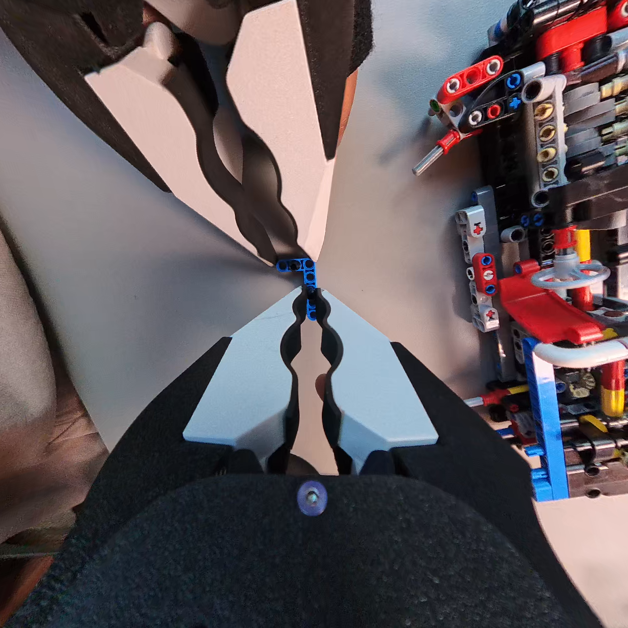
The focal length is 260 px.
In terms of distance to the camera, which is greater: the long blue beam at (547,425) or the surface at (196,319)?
The surface at (196,319), it's more distant.
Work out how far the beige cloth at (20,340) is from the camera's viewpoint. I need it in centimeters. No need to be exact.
Approximately 16 cm.
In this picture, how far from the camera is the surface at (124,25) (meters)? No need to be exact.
Roughly 0.07 m from the viewpoint.
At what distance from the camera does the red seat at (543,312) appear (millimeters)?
Depth: 130 mm.
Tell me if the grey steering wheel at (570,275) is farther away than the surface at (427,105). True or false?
false
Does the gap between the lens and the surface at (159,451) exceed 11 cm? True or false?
false
